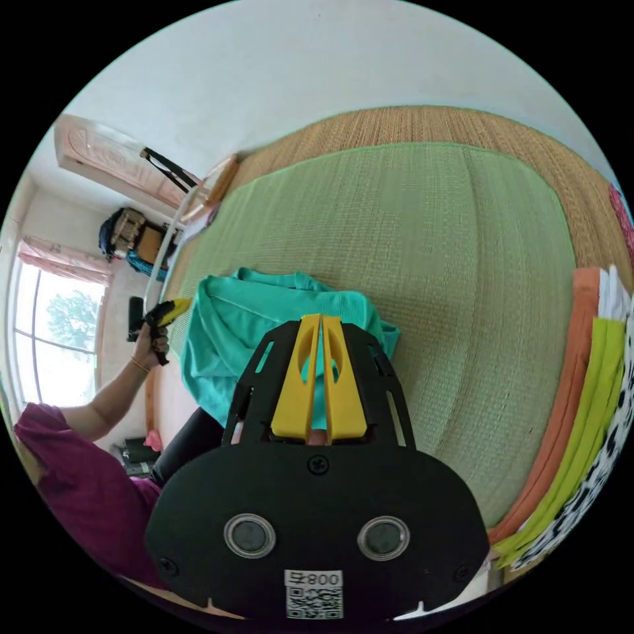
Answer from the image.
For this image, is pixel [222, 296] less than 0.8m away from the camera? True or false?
True.
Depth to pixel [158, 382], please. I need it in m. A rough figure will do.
The camera is 2.65m from pixel [158, 382].
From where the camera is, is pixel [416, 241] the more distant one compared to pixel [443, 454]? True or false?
True.
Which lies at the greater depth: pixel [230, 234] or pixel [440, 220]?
I'd go with pixel [230, 234].
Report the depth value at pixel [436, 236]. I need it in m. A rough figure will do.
About 0.29m.
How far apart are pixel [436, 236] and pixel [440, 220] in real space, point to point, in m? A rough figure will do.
Approximately 0.04m.
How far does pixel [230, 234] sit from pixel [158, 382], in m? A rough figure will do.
It comes to 3.72m.
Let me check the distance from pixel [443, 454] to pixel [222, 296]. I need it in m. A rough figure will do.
Somewhere around 0.67m.
